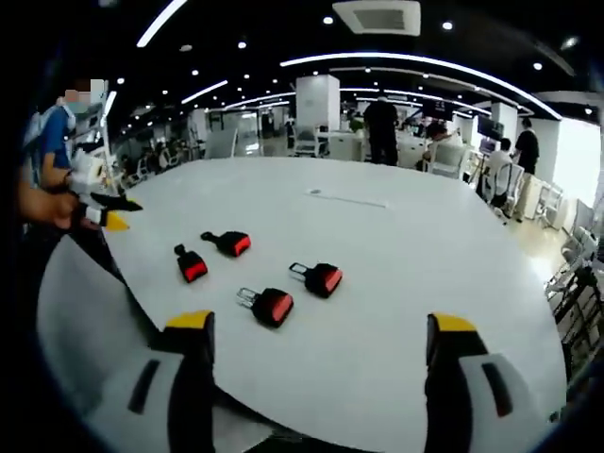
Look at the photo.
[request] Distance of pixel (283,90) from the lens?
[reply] 5311 mm
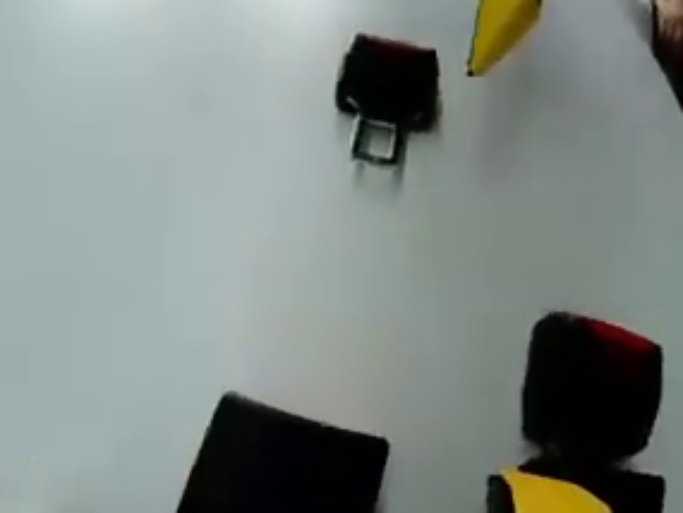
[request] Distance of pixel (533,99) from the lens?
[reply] 274 mm
